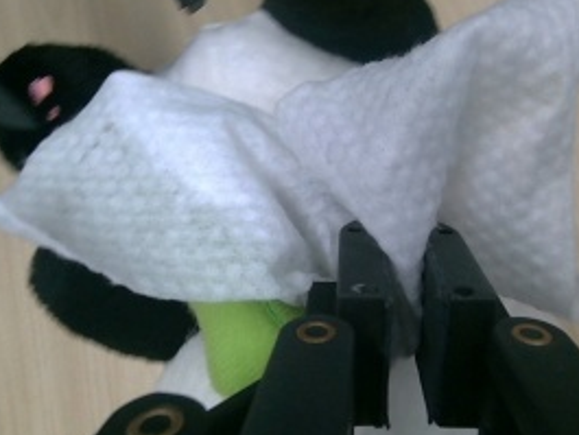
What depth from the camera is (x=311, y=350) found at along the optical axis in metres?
0.064

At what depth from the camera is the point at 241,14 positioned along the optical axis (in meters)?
0.277

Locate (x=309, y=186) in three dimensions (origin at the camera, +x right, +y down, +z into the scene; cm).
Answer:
(0.5, -0.7, 10.7)

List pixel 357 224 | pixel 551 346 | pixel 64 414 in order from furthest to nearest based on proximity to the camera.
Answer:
pixel 64 414, pixel 357 224, pixel 551 346

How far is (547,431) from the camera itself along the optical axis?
0.048m

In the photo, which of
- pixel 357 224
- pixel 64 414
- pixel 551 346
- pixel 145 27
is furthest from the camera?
pixel 145 27

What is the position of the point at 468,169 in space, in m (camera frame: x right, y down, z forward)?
(0.038, -0.010, 0.096)

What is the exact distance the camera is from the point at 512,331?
0.215ft

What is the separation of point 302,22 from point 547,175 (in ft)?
0.304

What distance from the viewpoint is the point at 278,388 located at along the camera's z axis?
5.8cm

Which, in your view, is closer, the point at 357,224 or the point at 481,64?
the point at 481,64

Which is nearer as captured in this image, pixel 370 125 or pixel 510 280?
pixel 370 125

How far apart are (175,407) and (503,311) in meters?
0.049

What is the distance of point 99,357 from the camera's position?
23.0 centimetres

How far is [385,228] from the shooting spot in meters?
0.090

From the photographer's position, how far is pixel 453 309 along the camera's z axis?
70 mm

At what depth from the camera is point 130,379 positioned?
22.5 cm

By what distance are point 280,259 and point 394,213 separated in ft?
0.083

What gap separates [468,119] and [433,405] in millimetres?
53

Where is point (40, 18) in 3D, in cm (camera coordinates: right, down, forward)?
(-14.4, -11.6, 29.6)

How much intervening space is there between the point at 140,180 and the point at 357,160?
0.045 metres

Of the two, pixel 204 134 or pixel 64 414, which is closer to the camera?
pixel 204 134

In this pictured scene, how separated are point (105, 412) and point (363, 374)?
18.5cm
